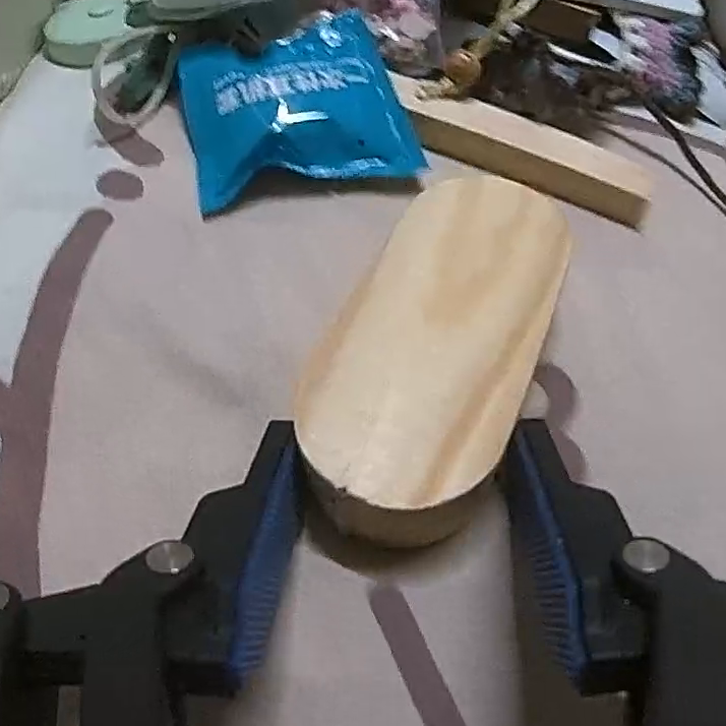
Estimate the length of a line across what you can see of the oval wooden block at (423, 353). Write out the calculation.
Physical size ≈ 3.9 cm
Opposite edges: (338, 317), (522, 396)
Apparent size = √((522 − 338)² + (396 − 317)²) = 200 px
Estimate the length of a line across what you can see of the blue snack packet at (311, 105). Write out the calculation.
Physical size ≈ 6.2 cm
Opposite edges: (187, 130), (393, 90)
Apparent size = √((393 − 187)² + (130 − 90)²) = 210 px
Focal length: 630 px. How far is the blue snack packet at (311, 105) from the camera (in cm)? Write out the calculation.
Depth = focal length × physical size / apparent size = 630 × 6.2 / 210 = 18.6 cm
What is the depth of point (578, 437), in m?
0.133
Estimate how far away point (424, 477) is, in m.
0.099
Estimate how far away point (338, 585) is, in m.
0.106
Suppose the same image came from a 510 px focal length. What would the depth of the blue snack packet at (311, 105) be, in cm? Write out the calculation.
Depth = focal length × physical size / apparent size = 510 × 6.2 / 210 = 15.1 cm
